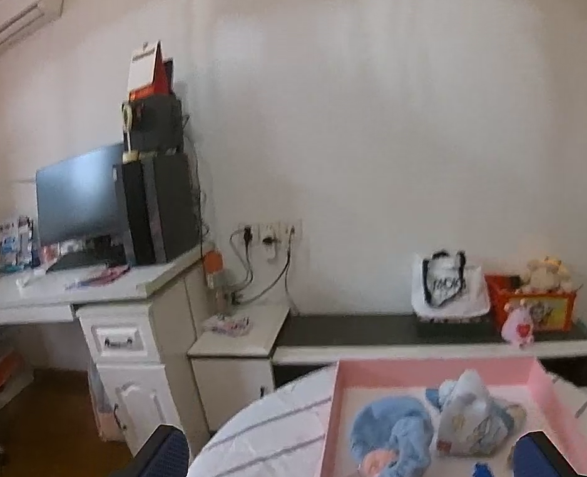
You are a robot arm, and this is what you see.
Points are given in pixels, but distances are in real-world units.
Judging from the image, how far is the spot at column 74, row 349 from the spot at column 321, row 67? Reply in plain English. Answer: Around 193cm, point to point.
So how far away from us is the spot at column 321, row 67 in this picture? Reply in plain English. Answer: It's 144cm away.
I'd like the distance from the camera to the spot at column 521, row 211. Reply in plain English. Answer: Depth: 141cm.
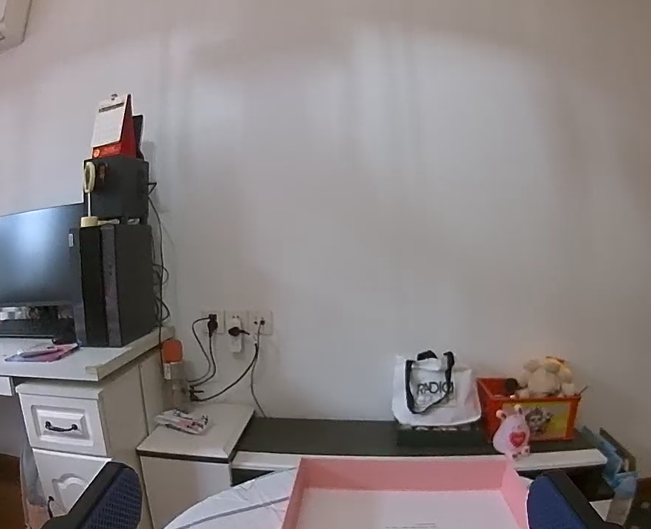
Judging from the image, how far is the spot at column 56, row 104 from the spot at column 232, row 185? Reply in plain English. Answer: Around 92cm, point to point.
So how far away from us is the spot at column 56, row 104 in this picture? Reply in plain English. Answer: It's 169cm away.
I'd like the distance from the camera to the spot at column 130, row 196. Reply in plain English. Answer: Depth: 150cm.
